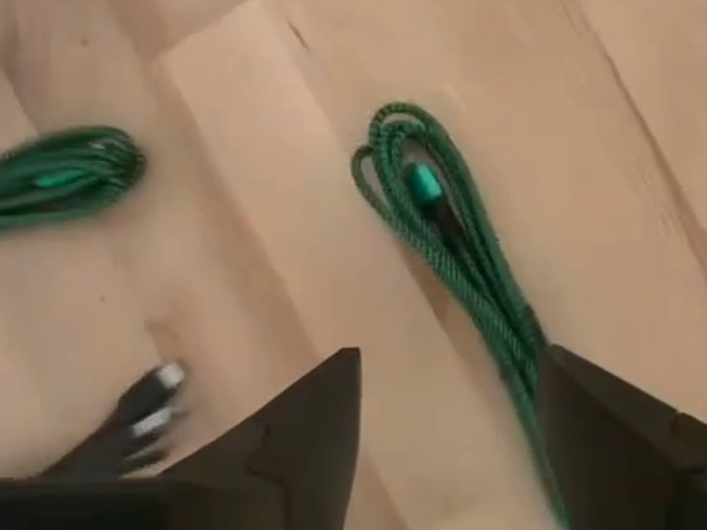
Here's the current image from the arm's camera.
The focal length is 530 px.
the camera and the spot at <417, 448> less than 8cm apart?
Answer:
no
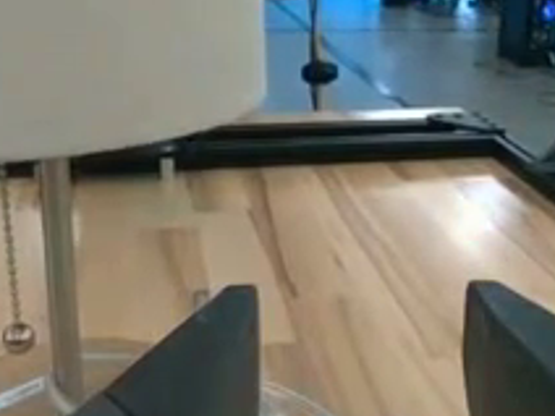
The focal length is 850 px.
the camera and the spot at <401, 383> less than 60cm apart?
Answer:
yes
